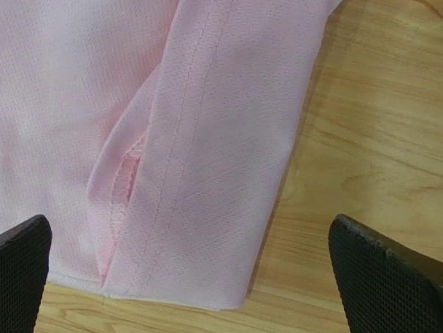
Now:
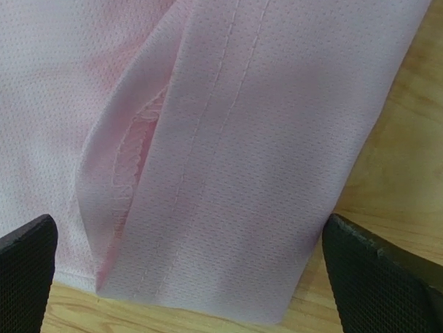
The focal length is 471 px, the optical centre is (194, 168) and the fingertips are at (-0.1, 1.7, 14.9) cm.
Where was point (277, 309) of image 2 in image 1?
[237, 298]
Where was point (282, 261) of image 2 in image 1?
[236, 257]
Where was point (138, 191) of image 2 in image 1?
[129, 208]
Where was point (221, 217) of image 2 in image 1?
[189, 223]
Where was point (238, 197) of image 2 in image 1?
[201, 209]
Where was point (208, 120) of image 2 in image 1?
[174, 154]
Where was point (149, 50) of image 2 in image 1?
[132, 108]
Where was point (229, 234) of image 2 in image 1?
[196, 236]
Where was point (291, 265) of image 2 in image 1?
[243, 261]
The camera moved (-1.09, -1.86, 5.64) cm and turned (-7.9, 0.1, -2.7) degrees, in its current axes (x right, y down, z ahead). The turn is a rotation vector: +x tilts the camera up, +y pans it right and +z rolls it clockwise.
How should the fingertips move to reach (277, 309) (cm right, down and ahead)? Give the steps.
Same point in image 1: (237, 298)
Lens distortion: small
With the camera's turn undone = (237, 298) rotated by (7.9, -0.1, 2.7) degrees = (230, 232)
Parallax in y = 232 - 309 = -77 px
Pixels from centre = 232 - 168 = 64 px
Depth = (focal length * move down - pixels from centre * move ahead) / parallax = (471 * (-1.86) - 64 * 5.64) / (-77) = (-876.06 - 360.96) / (-77) = -1237.02 / (-77) = 16.1 cm
Right of the camera = (x - centre x) * depth / focal length = (277 - 194) * 16.1 / 471 = 2.8 cm
Down from the camera = (y - centre y) * depth / focal length = (309 - 168) * 16.1 / 471 = 4.8 cm
From the fingertips = (right, down, depth) - fingertips = (2.8, 4.8, 16.1) - (-0.1, 1.7, 14.9) = (2.9, 3.1, 1.2) cm
Is that point where the fingertips would close? no
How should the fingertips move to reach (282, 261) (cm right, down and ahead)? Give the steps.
Same point in image 1: (236, 257)
Lens distortion: small
With the camera's turn undone = (236, 257) rotated by (7.9, -0.1, 2.7) degrees = (232, 193)
Parallax in y = 193 - 261 = -68 px
Pixels from centre = 193 - 168 = 25 px
Depth = (focal length * move down - pixels from centre * move ahead) / parallax = (471 * (-1.86) - 25 * 5.64) / (-68) = (-876.06 - 141) / (-68) = -1017.06 / (-68) = 15.0 cm
Right of the camera = (x - centre x) * depth / focal length = (282 - 194) * 15.0 / 471 = 2.8 cm
Down from the camera = (y - centre y) * depth / focal length = (261 - 168) * 15.0 / 471 = 3.0 cm
From the fingertips = (right, down, depth) - fingertips = (2.8, 3.0, 15.0) - (-0.1, 1.7, 14.9) = (2.9, 1.3, 0.1) cm
Is that point where the fingertips would close? maybe
